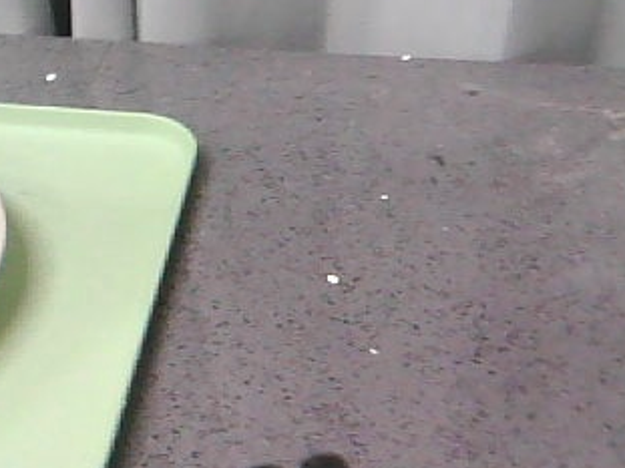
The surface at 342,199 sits 50.0 centimetres from the camera.
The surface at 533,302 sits 44.5 centimetres from the camera.
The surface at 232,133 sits 54.6 centimetres from the camera.
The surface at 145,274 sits 44.7 centimetres from the camera.
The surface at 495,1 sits 60.3 centimetres from the camera.
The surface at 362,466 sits 37.0 centimetres from the camera.
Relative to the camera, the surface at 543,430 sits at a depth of 38.6 centimetres.
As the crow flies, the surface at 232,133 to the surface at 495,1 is 18.4 centimetres.
